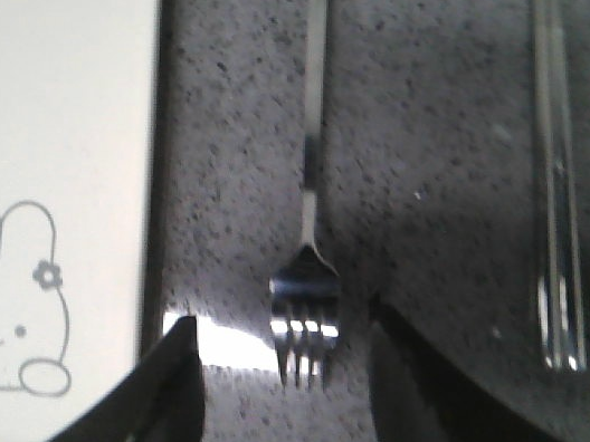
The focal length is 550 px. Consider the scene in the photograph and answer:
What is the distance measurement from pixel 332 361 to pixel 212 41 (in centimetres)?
13.0

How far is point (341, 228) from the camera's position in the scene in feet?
0.676

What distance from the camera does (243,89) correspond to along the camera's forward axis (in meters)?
0.209

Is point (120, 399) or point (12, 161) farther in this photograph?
point (12, 161)

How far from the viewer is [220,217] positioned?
0.687 feet

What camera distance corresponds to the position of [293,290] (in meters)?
0.194

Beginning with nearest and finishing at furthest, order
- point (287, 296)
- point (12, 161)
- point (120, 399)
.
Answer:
point (120, 399), point (287, 296), point (12, 161)

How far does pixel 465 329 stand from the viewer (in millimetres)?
203

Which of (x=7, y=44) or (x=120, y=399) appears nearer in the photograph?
(x=120, y=399)

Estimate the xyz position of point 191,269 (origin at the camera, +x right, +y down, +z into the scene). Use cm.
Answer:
(-4.0, 1.9, 21.0)

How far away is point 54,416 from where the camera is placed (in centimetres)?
21.1

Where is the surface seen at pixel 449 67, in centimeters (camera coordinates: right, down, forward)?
(5.7, -5.7, 20.4)

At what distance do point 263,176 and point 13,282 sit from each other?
0.348ft

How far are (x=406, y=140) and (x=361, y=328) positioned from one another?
0.072 m

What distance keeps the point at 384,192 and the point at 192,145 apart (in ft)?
0.247

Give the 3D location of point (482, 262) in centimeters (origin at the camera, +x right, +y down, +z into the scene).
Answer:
(6.7, 1.5, 20.2)

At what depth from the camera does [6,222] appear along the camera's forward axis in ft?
0.703

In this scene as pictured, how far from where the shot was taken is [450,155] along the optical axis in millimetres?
204

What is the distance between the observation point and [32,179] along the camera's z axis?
0.214m

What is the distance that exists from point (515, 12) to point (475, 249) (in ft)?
0.287

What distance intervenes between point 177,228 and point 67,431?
0.462 feet

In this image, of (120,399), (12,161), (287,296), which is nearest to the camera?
(120,399)
